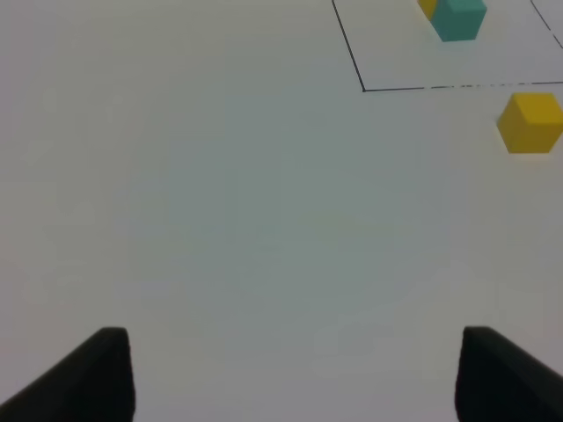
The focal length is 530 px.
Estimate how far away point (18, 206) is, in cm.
42.2
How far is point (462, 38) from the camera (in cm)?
59.8
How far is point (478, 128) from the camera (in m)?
0.512
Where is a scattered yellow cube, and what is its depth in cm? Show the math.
Position in the image: (530, 123)
Edges: (530, 92), (530, 153)
Apparent size = 153 − 92 = 61 px
Actual size ≈ 5.5 cm
Depth = focal length × actual size ÷ apparent size = 530 × 5.5 ÷ 61 = 47.8 cm
